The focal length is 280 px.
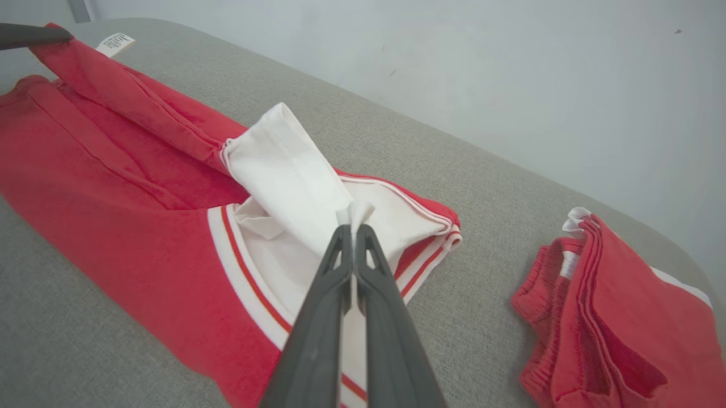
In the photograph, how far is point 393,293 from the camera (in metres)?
0.070

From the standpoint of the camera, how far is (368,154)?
0.288 m

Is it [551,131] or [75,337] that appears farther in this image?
[551,131]

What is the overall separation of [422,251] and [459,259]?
4.4 centimetres

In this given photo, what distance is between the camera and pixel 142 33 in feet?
1.381

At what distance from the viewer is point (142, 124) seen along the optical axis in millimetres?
227

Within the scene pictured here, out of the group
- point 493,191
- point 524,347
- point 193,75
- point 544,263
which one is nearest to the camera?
point 524,347

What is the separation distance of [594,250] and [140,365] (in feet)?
0.900

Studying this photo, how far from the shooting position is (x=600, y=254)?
0.174 m

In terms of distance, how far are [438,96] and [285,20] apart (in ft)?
1.205

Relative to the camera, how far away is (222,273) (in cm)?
16.2

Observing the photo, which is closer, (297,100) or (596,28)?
(297,100)

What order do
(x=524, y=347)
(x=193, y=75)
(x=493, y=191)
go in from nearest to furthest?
1. (x=524, y=347)
2. (x=493, y=191)
3. (x=193, y=75)

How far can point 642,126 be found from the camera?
40.9cm

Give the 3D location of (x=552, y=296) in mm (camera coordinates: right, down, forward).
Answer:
(124, 61, 178)

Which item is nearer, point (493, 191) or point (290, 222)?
point (290, 222)

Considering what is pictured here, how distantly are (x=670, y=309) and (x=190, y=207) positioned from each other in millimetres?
346

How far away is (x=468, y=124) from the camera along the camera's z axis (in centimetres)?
53.2

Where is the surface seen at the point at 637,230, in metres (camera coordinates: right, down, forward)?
(0.350, 0.037, 0.341)

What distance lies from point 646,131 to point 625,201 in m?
0.125

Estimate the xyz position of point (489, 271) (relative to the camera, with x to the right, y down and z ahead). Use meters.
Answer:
(0.099, 0.054, 0.215)

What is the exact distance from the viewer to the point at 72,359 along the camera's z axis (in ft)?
0.448

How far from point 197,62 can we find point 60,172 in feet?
0.792
